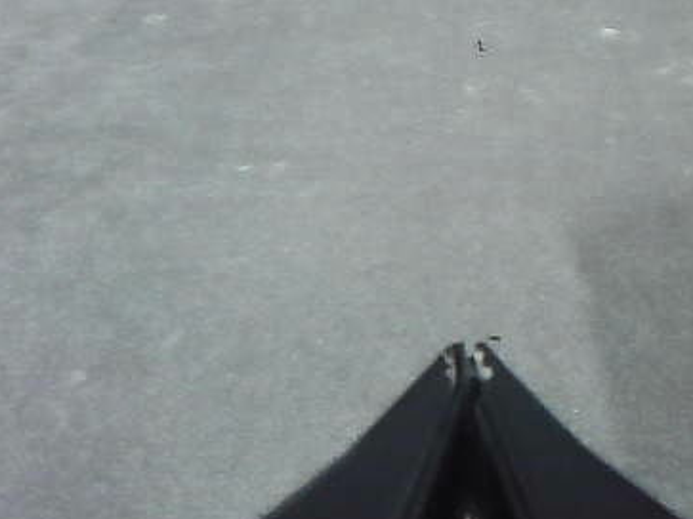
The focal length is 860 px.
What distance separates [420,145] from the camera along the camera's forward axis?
41.1 cm

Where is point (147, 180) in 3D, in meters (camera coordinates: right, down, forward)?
(-0.090, -0.037, 0.413)

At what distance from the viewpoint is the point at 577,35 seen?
1.616 feet

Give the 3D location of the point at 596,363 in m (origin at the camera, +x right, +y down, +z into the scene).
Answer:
(0.084, 0.035, 0.286)

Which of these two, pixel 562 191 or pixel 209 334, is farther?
pixel 562 191

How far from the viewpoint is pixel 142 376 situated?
0.31 meters

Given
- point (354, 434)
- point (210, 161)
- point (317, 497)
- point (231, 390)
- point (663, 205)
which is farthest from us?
point (210, 161)

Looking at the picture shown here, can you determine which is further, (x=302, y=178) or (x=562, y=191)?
(x=302, y=178)

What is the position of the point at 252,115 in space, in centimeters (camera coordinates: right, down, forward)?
(-4.8, -7.5, 45.4)

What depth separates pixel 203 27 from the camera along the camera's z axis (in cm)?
55.4

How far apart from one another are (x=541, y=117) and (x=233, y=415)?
0.22 metres

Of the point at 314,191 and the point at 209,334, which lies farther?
the point at 314,191

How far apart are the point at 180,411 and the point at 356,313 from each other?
0.07 metres

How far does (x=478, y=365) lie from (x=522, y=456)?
0.03 metres

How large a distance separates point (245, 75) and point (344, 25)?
0.08 m

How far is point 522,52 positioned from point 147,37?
0.763 ft

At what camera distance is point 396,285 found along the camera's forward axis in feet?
1.09

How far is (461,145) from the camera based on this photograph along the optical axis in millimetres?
407

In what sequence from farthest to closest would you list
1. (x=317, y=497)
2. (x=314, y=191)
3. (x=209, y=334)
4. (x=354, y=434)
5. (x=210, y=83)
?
1. (x=210, y=83)
2. (x=314, y=191)
3. (x=209, y=334)
4. (x=354, y=434)
5. (x=317, y=497)

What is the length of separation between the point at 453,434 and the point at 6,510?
0.20m

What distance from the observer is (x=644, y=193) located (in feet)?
1.18

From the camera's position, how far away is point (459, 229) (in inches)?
13.96

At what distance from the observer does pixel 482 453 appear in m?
0.11
